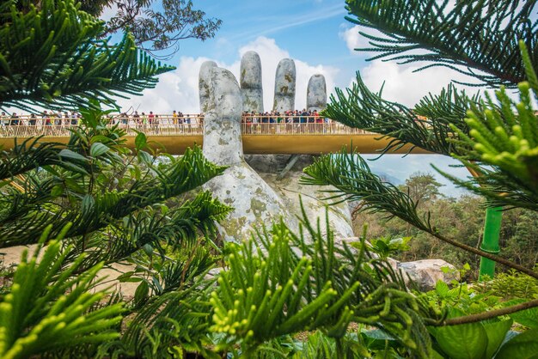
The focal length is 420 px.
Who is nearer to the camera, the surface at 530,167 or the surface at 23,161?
The surface at 530,167
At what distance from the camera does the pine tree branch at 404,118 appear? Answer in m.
2.54 m
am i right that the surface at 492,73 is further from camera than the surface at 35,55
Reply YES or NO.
YES
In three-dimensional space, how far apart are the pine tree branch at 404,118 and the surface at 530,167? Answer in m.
0.96 m
